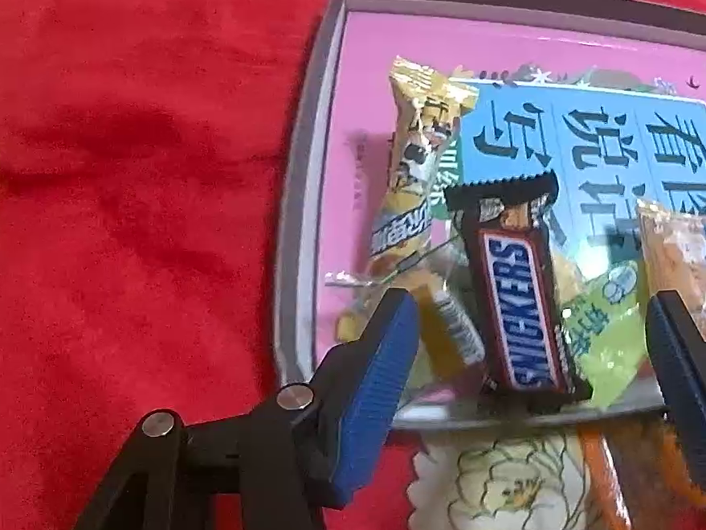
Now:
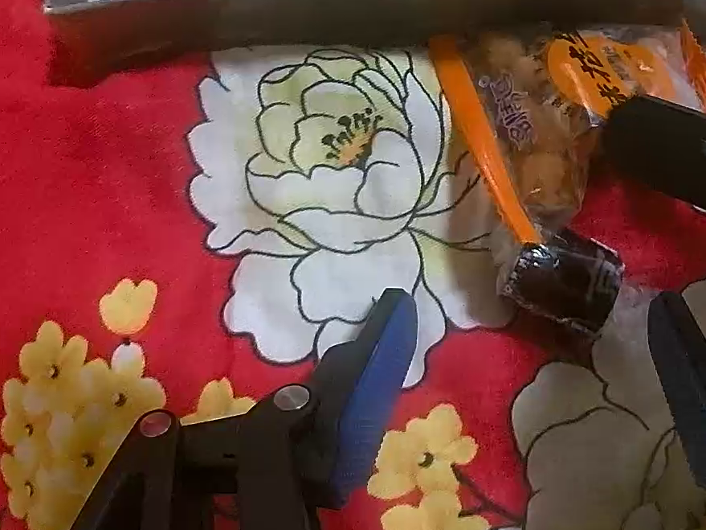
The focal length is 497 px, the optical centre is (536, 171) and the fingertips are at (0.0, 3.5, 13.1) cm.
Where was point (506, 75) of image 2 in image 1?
[630, 452]
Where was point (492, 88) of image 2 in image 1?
[619, 461]
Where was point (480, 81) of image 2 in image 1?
[611, 453]
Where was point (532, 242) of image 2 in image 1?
out of view
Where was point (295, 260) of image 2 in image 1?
out of view
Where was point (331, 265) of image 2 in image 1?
out of view
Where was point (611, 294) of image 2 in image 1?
out of view
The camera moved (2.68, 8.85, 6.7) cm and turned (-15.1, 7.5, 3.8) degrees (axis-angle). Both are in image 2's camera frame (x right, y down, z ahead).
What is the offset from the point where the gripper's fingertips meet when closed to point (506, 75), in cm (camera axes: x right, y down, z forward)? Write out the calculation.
Match in image 1: (630, 452)
Lens distortion: too large to triangulate
Estimated depth ≈ 13.4 cm
Right of the camera = (x - centre x) × depth / focal length = (506 - 536) × 13.4 / 497 = -0.8 cm
Down from the camera = (y - centre y) × depth / focal length = (75 - 171) × 13.4 / 497 = -2.6 cm
Offset = (right, down, depth) - fingertips = (-0.8, -2.6, 13.4) - (0.0, 3.5, 13.1) = (-0.8, -6.1, 0.3) cm
If I closed now, would that point be between the fingertips? no
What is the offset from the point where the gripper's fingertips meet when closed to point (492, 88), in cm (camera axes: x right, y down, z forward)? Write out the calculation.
Match in image 1: (619, 461)
Lens distortion: too large to triangulate
Estimated depth ≈ 13.4 cm
Right of the camera = (x - centre x) × depth / focal length = (492 - 536) × 13.4 / 497 = -1.2 cm
Down from the camera = (y - centre y) × depth / focal length = (88 - 171) × 13.4 / 497 = -2.2 cm
Offset = (right, down, depth) - fingertips = (-1.2, -2.2, 13.4) - (0.0, 3.5, 13.1) = (-1.2, -5.7, 0.3) cm
If I closed now, would that point be between the fingertips? no
